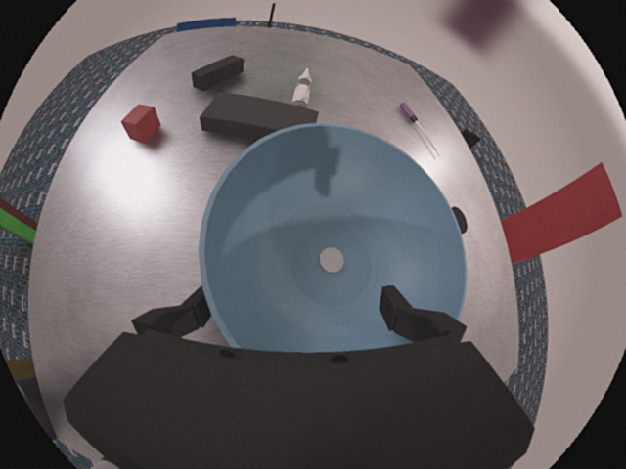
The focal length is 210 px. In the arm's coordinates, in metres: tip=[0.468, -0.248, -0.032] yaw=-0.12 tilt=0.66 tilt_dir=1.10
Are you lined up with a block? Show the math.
Block: at (141, 123)
Where the gripper would land if lowered vertically: (285, 301)
Gap right in the picture ≈ -0.159 m
Gap up in the picture ≈ 0.147 m
Picture right, in the arm's axes = (cos(yaw), sin(yaw)) = (cos(-0.12), sin(-0.12)) = (0.993, -0.120)
Picture up, in the arm's axes = (-sin(yaw), cos(yaw)) = (0.120, 0.993)
Move = gap right × picture right + gap up × picture up = -0.159 × (0.993, -0.120) + 0.147 × (0.120, 0.993) = (-0.140, 0.165) m
Target = tip + move = (0.468, -0.248) + (-0.140, 0.165) = (0.328, -0.083) m
Length of the move = √((-0.140)² + 0.165²) = 0.216 m
Lined up (within 0.02 m)? 0.216 ≥ 0.02, so no
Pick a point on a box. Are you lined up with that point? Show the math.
Box: at (252, 115)
Where the gripper would land if lowered vertically: (285, 301)
Gap right in the picture ≈ -0.042 m
Gap up in the picture ≈ 0.163 m
Picture right, in the arm's axes = (cos(yaw), sin(yaw)) = (cos(-0.12), sin(-0.12)) = (0.993, -0.120)
Picture up, in the arm's axes = (-sin(yaw), cos(yaw)) = (0.120, 0.993)
Move = gap right × picture right + gap up × picture up = -0.042 × (0.993, -0.120) + 0.163 × (0.120, 0.993) = (-0.022, 0.167) m
Target = tip + move = (0.468, -0.248) + (-0.022, 0.167) = (0.446, -0.081) m
Length of the move = √((-0.022)² + 0.167²) = 0.168 m
Lined up (within 0.02 m)? 0.168 ≥ 0.02, so no
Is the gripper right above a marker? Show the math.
Marker: at (302, 90)
Where the gripper would land if lowered vertically: (285, 301)
Gap right in the picture ≈ 0.006 m
Gap up in the picture ≈ 0.230 m
Picture right, in the arm's axes = (cos(yaw), sin(yaw)) = (cos(-0.12), sin(-0.12)) = (0.993, -0.120)
Picture up, in the arm's axes = (-sin(yaw), cos(yaw)) = (0.120, 0.993)
Move = gap right × picture right + gap up × picture up = 0.006 × (0.993, -0.120) + 0.230 × (0.120, 0.993) = (0.034, 0.228) m
Target = tip + move = (0.468, -0.248) + (0.034, 0.228) = (0.502, -0.020) m
Length of the move = √(0.034² + 0.228²) = 0.231 m
Lined up (within 0.02 m)? 0.231 ≥ 0.02, so no
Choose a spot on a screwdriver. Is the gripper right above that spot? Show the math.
Screwdriver: at (415, 121)
Where the gripper would land if lowered vertically: (285, 301)
Gap right in the picture ≈ 0.194 m
Gap up in the picture ≈ 0.261 m
Picture right, in the arm's axes = (cos(yaw), sin(yaw)) = (cos(-0.12), sin(-0.12)) = (0.993, -0.120)
Picture up, in the arm's axes = (-sin(yaw), cos(yaw)) = (0.120, 0.993)
Move = gap right × picture right + gap up × picture up = 0.194 × (0.993, -0.120) + 0.261 × (0.120, 0.993) = (0.224, 0.236) m
Target = tip + move = (0.468, -0.248) + (0.224, 0.236) = (0.692, -0.012) m
Length of the move = √(0.224² + 0.236²) = 0.325 m
Lined up (within 0.02 m)? 0.325 ≥ 0.02, so no
